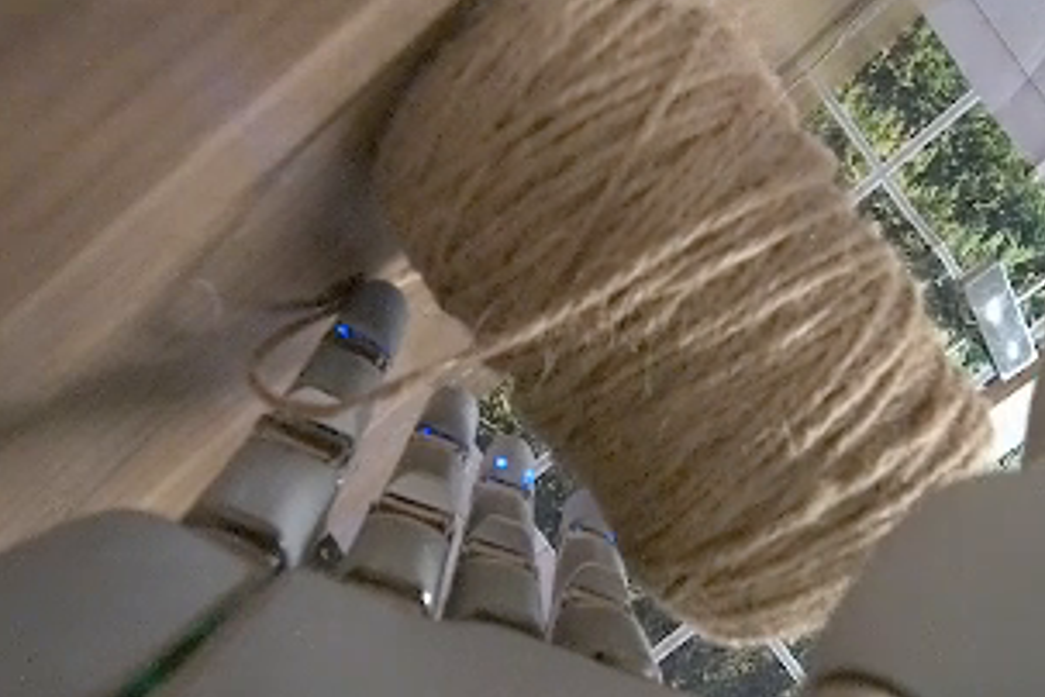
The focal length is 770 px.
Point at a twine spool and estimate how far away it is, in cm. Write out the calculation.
Position in the image: (632, 229)
Edges: (519, 401), (833, 175)
Size in the image = √((833 − 519)² + (401 − 175)²) = 387 px
Physical size ≈ 6.0 cm
Depth = focal length × physical size / size in the image = 770 × 6.0 / 387 = 11.9 cm
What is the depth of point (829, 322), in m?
0.11
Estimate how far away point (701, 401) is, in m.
0.12
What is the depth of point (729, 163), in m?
0.11
